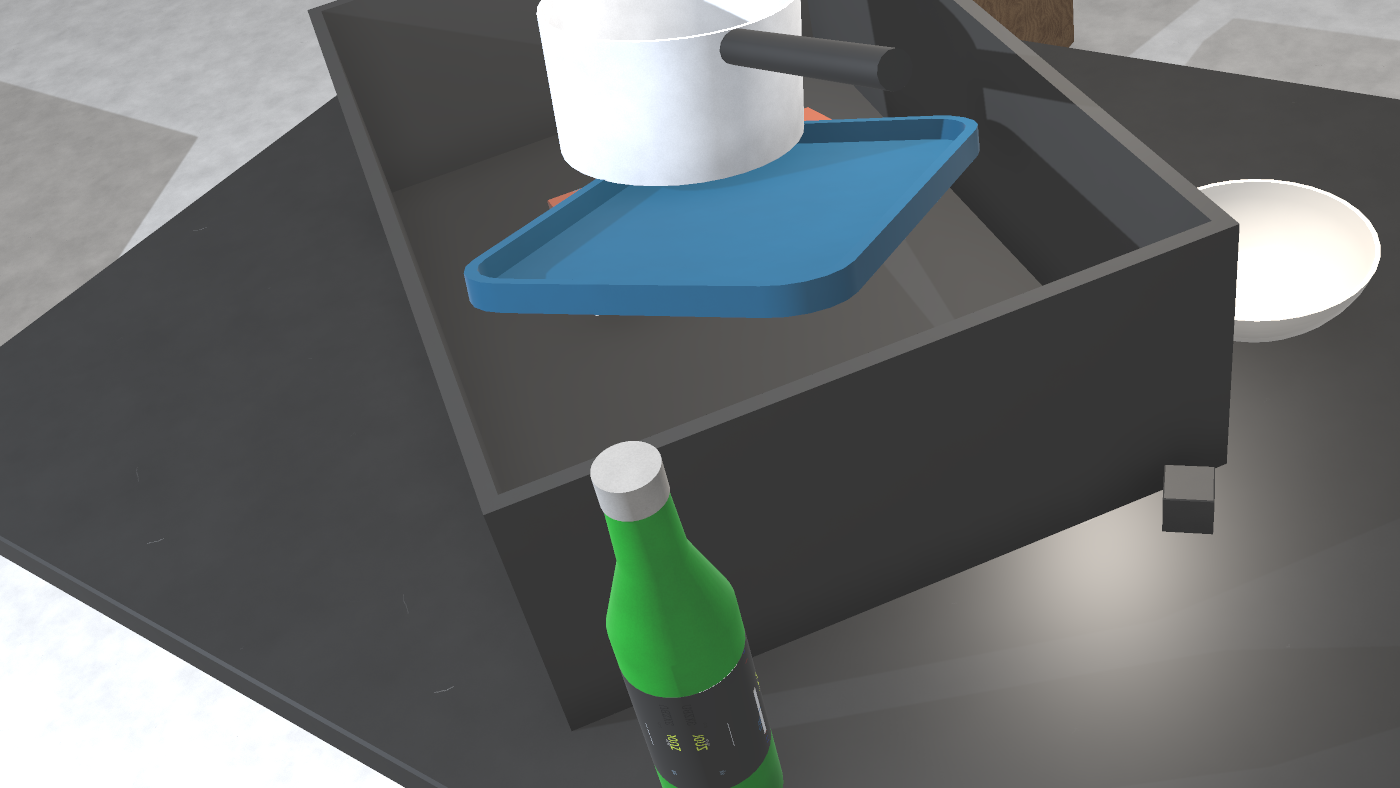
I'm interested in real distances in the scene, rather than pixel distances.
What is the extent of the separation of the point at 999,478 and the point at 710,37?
31.6 cm

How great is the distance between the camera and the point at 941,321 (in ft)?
3.308

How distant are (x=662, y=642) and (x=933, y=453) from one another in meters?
0.202

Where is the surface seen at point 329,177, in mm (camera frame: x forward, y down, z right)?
(1304, -185, -316)

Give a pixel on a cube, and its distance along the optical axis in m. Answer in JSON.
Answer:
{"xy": [1188, 499], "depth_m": 0.824}

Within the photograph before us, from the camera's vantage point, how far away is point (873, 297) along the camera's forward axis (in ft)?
3.413

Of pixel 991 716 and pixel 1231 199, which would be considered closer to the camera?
pixel 991 716

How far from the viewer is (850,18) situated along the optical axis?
1194 mm

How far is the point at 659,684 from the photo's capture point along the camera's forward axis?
67.4 cm

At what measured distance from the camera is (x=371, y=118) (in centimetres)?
121.6

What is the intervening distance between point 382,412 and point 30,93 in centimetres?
255.2

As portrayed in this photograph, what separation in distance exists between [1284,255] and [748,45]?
37.8cm

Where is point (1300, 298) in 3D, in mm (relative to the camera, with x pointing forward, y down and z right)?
(958, -60, 377)

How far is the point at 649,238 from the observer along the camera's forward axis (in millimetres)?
894

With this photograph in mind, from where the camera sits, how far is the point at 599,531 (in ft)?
2.428

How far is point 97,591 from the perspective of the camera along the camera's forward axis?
97.3cm

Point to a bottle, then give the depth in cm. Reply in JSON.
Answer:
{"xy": [679, 636], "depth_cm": 65.9}
